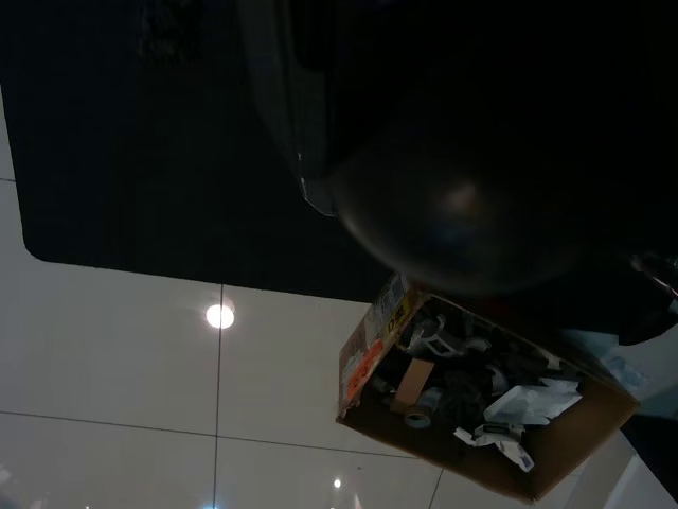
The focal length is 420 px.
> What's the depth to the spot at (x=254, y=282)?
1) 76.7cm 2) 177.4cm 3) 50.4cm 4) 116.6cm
1
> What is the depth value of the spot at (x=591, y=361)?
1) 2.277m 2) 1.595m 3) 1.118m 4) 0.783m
4
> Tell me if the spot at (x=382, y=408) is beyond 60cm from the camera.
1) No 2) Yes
2
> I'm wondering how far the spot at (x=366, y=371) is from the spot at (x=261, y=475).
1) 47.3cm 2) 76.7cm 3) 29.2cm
1
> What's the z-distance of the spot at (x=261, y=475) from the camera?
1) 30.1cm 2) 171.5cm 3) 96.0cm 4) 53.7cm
3
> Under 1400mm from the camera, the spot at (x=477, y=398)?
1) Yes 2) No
1
